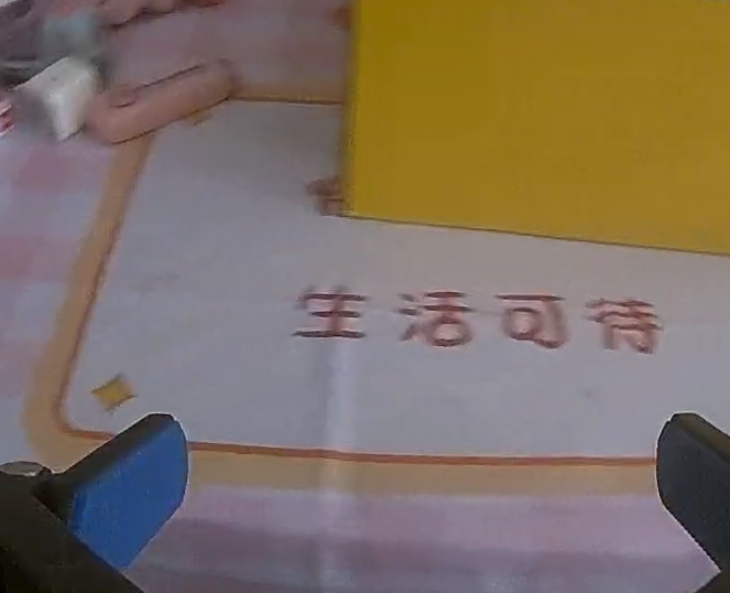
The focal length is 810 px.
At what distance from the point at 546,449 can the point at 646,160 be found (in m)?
0.118

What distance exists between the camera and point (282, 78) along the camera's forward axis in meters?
0.403

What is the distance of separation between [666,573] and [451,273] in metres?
0.140

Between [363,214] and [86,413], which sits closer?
[86,413]

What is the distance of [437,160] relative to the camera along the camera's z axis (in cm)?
30.9

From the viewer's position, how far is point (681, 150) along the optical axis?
0.294 meters

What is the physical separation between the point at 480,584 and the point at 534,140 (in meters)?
0.159

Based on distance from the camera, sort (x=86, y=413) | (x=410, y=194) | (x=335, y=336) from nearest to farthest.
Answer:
(x=86, y=413)
(x=335, y=336)
(x=410, y=194)

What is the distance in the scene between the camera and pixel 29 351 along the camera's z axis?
28.1 cm

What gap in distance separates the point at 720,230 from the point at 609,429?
109 mm

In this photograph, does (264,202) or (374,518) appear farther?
(264,202)

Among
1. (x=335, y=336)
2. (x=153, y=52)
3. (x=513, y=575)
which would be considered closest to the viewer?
(x=513, y=575)

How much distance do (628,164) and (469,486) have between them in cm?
13.7

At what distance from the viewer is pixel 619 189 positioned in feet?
1.017

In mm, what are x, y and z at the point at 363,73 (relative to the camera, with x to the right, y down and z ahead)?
(-1, -79, 284)

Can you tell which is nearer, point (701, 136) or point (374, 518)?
point (374, 518)

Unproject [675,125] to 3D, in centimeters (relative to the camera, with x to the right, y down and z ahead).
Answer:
(11.5, -6.3, 28.6)

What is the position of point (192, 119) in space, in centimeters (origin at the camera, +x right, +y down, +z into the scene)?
(-8.2, -8.2, 37.5)

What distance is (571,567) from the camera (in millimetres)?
240

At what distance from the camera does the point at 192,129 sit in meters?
0.370

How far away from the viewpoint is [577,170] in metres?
0.306

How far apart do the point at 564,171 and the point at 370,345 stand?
3.92 inches

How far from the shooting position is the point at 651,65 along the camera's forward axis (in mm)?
268
